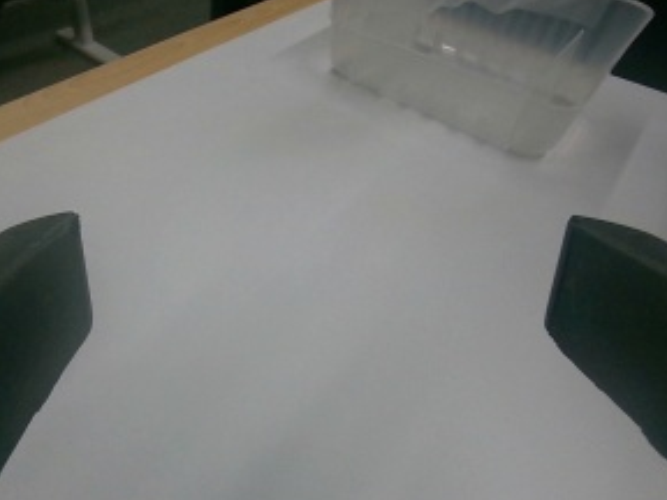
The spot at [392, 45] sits 16.9 inches from the camera.
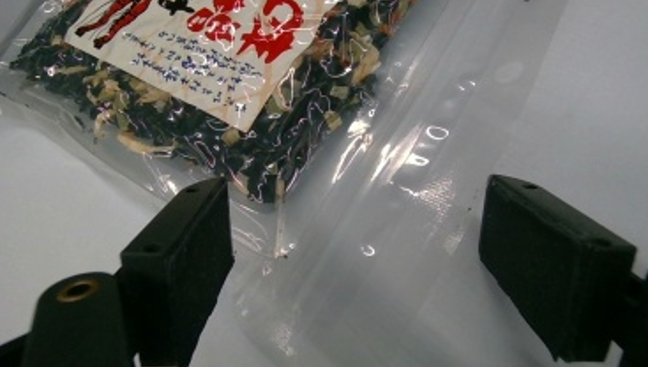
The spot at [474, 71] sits 5.2 inches from the camera.
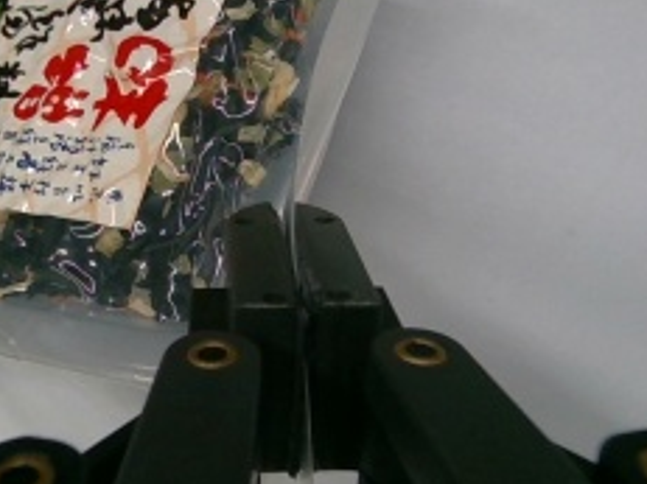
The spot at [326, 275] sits 3.2 inches from the camera.
